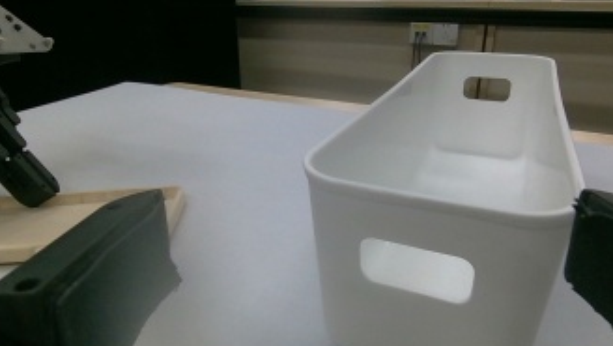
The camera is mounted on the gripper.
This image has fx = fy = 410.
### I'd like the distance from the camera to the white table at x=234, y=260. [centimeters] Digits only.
26.1

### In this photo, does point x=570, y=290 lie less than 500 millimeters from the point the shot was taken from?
yes

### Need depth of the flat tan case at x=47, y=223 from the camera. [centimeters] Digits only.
31.6

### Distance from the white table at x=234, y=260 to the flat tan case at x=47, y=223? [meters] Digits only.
0.160

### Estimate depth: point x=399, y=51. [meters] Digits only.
1.532

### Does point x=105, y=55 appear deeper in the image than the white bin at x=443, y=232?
yes

